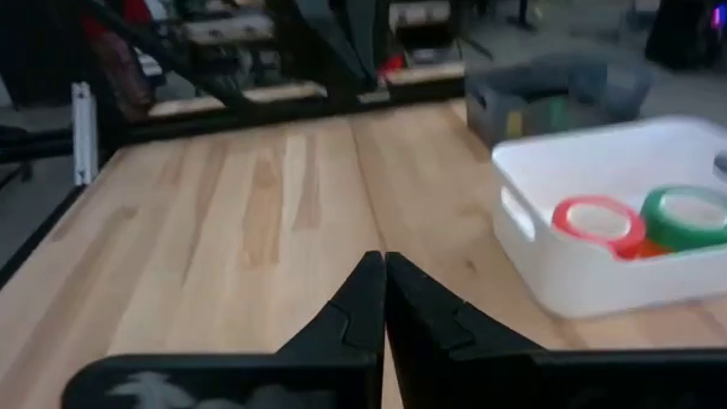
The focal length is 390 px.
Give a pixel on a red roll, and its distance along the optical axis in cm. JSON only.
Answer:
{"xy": [595, 217], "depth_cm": 31.1}

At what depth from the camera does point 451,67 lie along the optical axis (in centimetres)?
75.3

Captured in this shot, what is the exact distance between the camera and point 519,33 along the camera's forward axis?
3.470 meters

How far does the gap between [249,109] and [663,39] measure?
11.340ft

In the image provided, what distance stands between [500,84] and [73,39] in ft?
1.951

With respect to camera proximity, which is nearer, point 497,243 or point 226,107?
point 497,243

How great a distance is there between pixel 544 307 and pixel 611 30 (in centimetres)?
394.3

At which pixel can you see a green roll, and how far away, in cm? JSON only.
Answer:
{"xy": [692, 217], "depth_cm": 29.9}

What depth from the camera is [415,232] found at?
0.393 m

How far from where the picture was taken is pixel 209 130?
0.639m

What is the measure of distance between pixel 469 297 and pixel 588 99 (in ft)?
1.184

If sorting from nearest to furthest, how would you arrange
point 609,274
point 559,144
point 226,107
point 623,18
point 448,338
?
point 448,338
point 609,274
point 559,144
point 226,107
point 623,18

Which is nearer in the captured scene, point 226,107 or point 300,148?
point 300,148

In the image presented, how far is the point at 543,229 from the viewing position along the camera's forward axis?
0.272 meters

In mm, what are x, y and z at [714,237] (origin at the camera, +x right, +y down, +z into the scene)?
(250, 24, 285)

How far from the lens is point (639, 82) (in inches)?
18.42

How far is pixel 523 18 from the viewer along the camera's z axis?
148.73 inches

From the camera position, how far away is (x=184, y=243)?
40.9cm

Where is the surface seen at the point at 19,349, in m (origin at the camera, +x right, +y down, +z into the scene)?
(-0.285, 0.120, 0.315)
